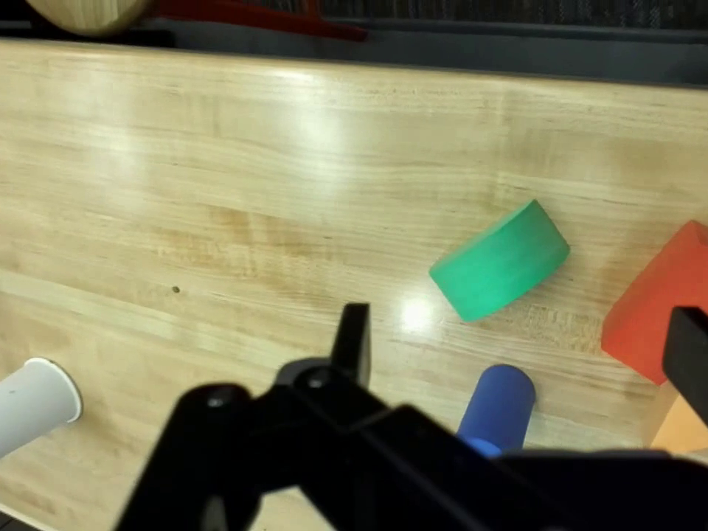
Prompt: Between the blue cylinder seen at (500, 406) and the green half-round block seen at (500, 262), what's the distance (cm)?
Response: About 8.9 cm.

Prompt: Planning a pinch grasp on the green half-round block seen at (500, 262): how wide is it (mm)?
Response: Probably around 40 mm.

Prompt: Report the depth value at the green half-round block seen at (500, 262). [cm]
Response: About 29.0 cm from the camera.

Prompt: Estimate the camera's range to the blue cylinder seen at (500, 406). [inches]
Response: Close to 12.5 in.

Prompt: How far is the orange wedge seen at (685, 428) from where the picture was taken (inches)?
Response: 11.2 in from the camera.

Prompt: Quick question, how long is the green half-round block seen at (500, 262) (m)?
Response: Best guess, 0.075 m.

